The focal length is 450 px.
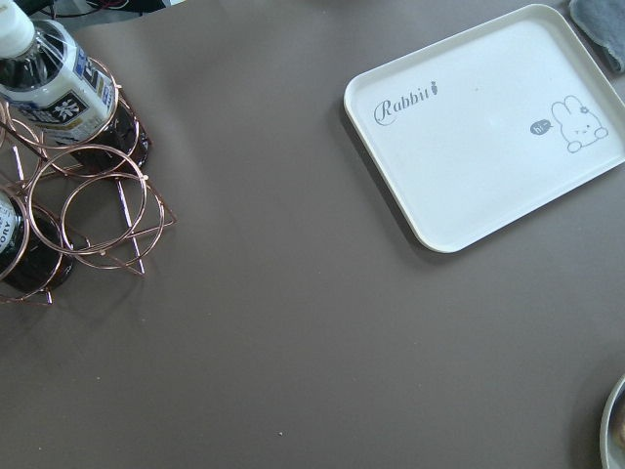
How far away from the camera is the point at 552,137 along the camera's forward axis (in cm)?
52.8

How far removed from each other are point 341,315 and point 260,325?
0.08 metres

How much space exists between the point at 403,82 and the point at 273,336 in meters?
0.32

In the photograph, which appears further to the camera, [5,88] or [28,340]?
[28,340]

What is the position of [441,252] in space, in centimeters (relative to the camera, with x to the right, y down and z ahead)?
(13.5, 1.6, 47.7)

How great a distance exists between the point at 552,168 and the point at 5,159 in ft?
1.93

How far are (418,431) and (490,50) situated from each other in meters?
0.44

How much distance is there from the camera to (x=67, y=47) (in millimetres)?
318

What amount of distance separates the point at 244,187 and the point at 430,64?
10.40 inches

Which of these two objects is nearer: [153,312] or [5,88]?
[5,88]

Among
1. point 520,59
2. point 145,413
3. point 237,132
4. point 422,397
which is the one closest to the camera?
point 145,413

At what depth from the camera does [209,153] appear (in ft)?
1.58

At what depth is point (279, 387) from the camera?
1.419ft

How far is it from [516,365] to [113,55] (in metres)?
0.54

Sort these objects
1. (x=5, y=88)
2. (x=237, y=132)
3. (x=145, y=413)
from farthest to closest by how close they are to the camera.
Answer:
1. (x=237, y=132)
2. (x=145, y=413)
3. (x=5, y=88)

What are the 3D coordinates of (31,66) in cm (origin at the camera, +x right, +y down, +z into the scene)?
(-18.9, -11.5, 30.4)

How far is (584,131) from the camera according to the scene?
0.53m

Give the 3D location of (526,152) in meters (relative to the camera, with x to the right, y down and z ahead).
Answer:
(0.245, -0.096, 0.519)

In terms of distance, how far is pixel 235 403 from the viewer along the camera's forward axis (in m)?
0.43

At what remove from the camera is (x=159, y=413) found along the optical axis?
0.42m

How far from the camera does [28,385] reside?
16.25 inches

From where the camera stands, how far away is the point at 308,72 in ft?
1.70

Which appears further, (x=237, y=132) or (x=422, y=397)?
(x=237, y=132)
